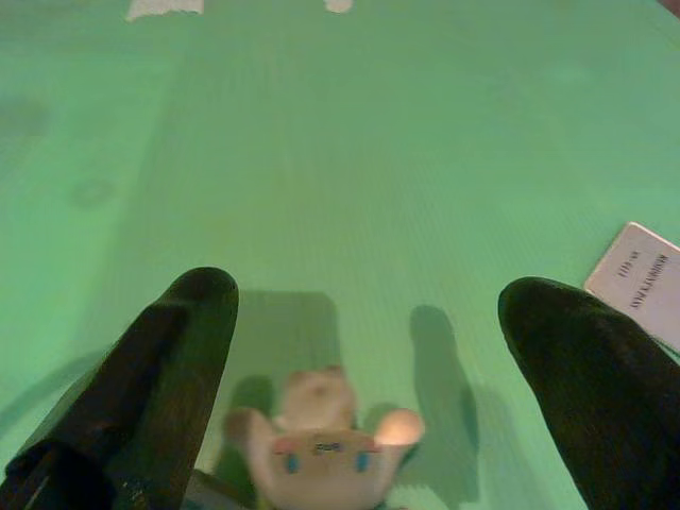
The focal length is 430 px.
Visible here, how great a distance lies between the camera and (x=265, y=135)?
21.5 cm

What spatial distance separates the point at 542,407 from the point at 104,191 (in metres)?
0.193

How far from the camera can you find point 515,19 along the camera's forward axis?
0.923ft

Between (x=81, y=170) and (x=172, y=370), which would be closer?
(x=172, y=370)

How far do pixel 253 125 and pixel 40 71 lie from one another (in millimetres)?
131

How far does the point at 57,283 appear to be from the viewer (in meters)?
0.169

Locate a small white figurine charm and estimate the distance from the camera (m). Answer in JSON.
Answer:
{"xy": [319, 445], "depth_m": 0.126}

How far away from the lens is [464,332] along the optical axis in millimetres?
161

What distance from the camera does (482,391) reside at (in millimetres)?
148

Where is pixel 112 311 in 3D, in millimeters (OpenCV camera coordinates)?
(-87, 21, 163)

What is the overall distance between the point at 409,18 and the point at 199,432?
0.926 ft

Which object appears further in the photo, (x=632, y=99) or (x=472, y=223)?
(x=632, y=99)

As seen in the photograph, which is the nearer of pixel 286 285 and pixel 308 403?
pixel 308 403

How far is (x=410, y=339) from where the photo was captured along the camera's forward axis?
158 millimetres

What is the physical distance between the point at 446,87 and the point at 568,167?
0.259ft

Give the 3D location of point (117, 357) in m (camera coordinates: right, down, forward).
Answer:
(-0.035, 0.016, 0.066)

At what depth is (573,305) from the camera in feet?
0.265

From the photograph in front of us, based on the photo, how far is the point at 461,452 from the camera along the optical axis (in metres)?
0.138
